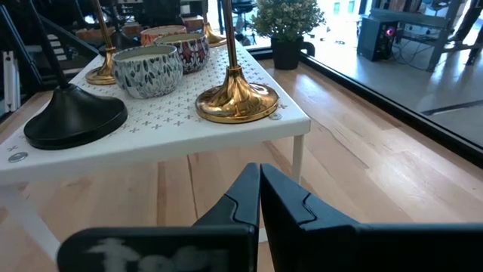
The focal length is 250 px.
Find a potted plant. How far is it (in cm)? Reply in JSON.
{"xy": [287, 18], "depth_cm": 55.6}
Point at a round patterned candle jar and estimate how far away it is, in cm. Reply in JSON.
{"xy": [148, 65], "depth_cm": 19.5}
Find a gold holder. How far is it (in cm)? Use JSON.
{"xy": [99, 76], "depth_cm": 26.0}
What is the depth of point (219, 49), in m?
0.346
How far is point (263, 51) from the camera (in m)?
0.759
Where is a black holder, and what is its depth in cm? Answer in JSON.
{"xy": [81, 116], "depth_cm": 16.3}
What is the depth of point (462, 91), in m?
2.366
